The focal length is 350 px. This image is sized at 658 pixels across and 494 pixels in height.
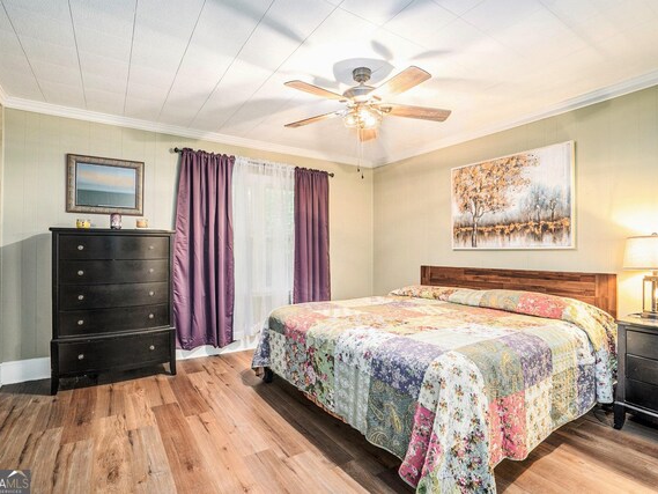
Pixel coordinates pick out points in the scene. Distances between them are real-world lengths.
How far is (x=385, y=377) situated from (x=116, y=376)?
284 centimetres

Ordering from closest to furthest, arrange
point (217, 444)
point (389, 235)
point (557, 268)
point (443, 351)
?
1. point (443, 351)
2. point (217, 444)
3. point (557, 268)
4. point (389, 235)

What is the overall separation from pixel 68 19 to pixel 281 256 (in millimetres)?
3045

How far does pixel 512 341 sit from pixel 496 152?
95.4 inches

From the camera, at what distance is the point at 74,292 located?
10.0 ft

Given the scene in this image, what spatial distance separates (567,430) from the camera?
7.88 feet

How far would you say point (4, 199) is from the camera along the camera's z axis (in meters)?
3.20

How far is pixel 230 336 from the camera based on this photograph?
417 centimetres

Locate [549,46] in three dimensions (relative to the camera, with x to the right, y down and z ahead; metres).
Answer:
(1.45, -1.32, 2.34)

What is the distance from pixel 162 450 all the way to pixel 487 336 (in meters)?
2.10

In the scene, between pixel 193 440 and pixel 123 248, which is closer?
pixel 193 440

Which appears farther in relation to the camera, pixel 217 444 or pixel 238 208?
pixel 238 208

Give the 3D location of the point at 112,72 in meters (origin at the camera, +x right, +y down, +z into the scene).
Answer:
(-1.65, -1.33, 2.69)

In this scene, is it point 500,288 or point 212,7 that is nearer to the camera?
point 212,7

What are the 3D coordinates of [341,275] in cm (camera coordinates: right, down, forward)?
(18, 42, 517)

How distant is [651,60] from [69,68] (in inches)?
166

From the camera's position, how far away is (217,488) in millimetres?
1820

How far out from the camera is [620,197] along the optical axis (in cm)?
290

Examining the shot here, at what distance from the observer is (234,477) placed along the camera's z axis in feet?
6.27

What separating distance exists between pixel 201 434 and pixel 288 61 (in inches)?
104

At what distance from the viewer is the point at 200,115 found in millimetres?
3558

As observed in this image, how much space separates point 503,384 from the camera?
181 centimetres

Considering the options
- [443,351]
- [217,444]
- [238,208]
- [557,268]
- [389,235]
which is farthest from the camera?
[389,235]
